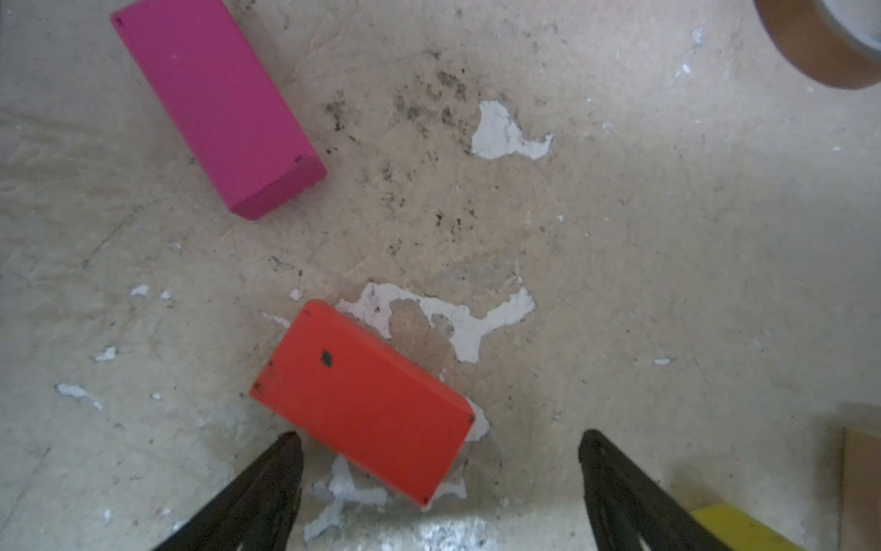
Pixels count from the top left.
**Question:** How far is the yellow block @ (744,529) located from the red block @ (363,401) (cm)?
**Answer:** 13.5 cm

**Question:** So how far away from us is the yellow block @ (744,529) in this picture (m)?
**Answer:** 0.106 m

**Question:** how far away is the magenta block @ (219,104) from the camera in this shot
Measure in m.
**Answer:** 0.087 m

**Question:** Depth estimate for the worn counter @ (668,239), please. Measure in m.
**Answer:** 0.122 m

